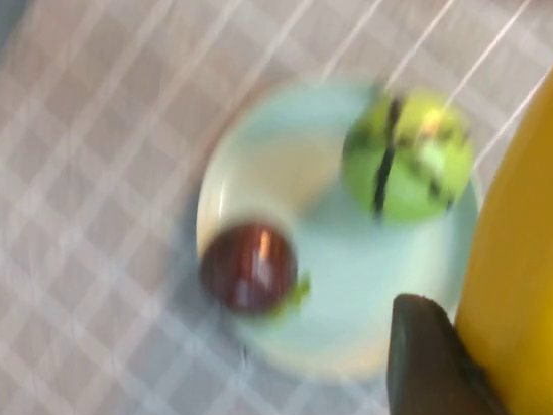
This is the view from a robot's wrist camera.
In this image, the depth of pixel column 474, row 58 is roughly 16in.
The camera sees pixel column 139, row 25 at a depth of 19in.
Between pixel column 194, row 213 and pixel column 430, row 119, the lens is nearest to pixel column 430, row 119.
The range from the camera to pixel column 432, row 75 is 17in.
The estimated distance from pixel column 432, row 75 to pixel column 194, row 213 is 8in.
